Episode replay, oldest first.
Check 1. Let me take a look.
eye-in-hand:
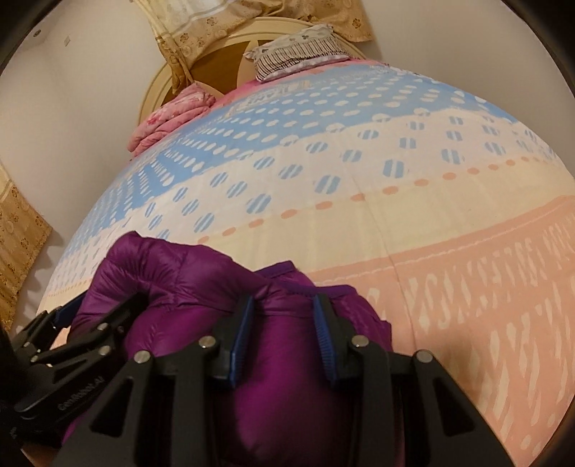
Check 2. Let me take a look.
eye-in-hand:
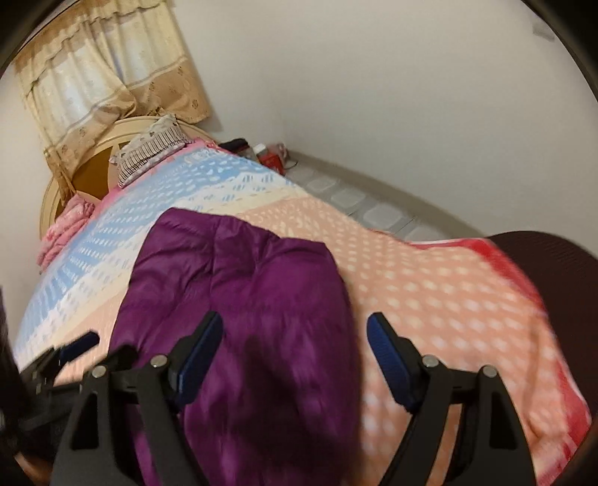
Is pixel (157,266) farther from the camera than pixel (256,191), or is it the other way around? pixel (256,191)
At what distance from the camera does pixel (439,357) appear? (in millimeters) 138 millimeters
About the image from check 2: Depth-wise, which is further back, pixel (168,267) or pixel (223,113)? pixel (223,113)
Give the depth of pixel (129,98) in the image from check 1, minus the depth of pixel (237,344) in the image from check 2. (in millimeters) 987 millimeters
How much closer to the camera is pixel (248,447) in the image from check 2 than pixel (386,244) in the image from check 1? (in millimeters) 42 millimeters
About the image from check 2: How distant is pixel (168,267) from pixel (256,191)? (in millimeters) 323 millimeters
